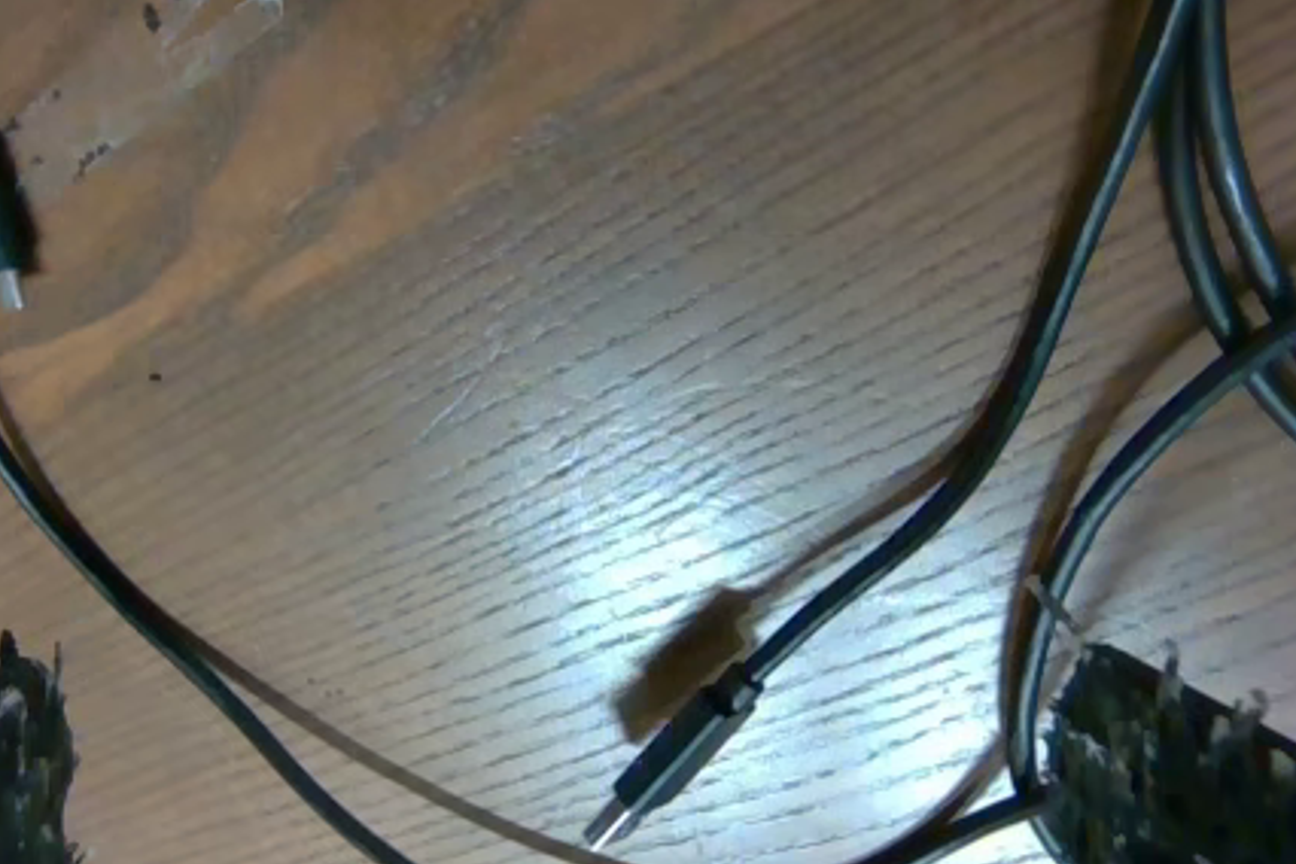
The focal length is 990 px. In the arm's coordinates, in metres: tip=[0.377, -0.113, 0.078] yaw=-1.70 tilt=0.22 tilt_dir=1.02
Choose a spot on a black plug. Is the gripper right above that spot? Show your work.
Black plug: at (689, 740)
Going straight down, the gripper lands at: (642, 422)
Offset right in the image ≈ 0.012 m
Offset up in the image ≈ -0.057 m
Image right, in the arm's axes = (cos(yaw), sin(yaw)) = (cos(-1.70), sin(-1.70)) = (-0.129, -0.992)
Image up, in the arm's axes = (-sin(yaw), cos(yaw)) = (0.992, -0.129)
Move = offset right × image right + offset up × image up = 0.012 × (-0.129, -0.992) + (-0.057) × (0.992, -0.129) = (-0.058, -0.005) m
Target = tip + move = (0.377, -0.113) + (-0.058, -0.005) = (0.319, -0.118) m
Length of the move = √((-0.058)² + (-0.005)²) = 0.058 m
Lined up (within 0.02 m)? 0.058 ≥ 0.02, so no
